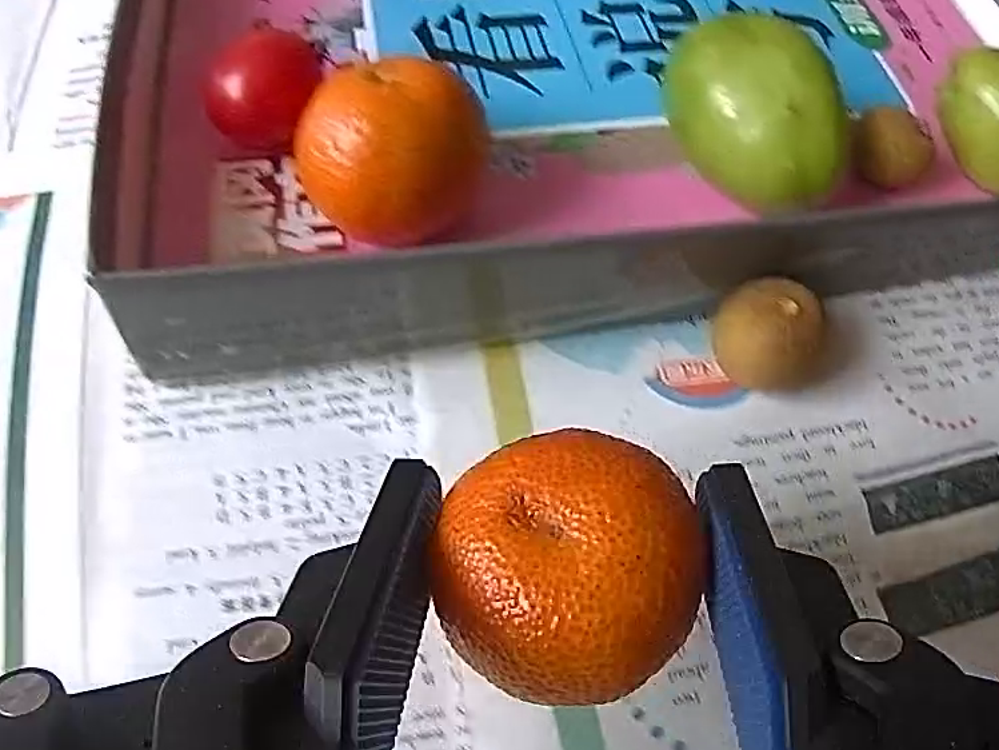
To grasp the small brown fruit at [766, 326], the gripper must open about 2.6 centimeters.
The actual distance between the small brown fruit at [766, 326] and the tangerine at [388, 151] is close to 8.7 centimeters.
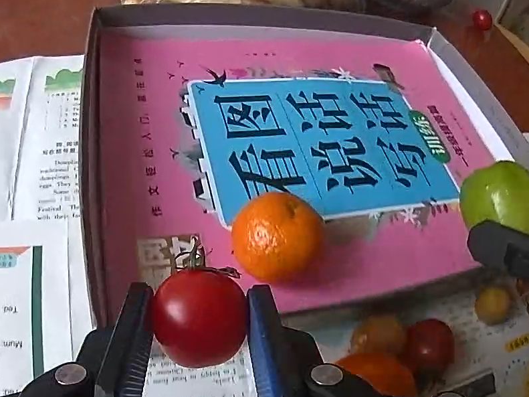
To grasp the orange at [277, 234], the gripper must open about 3.7 centimeters.
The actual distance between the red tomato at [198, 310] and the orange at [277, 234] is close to 6.6 centimeters.
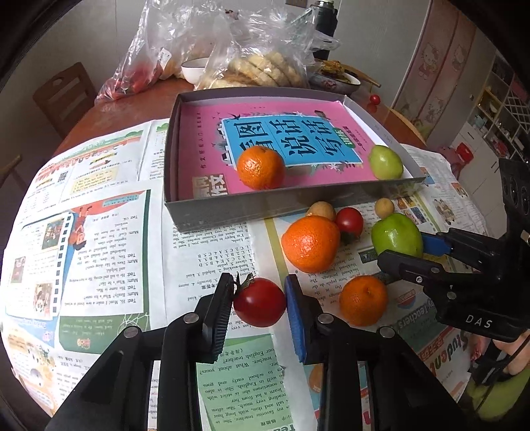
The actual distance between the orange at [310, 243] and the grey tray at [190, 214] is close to 8.9 centimeters.
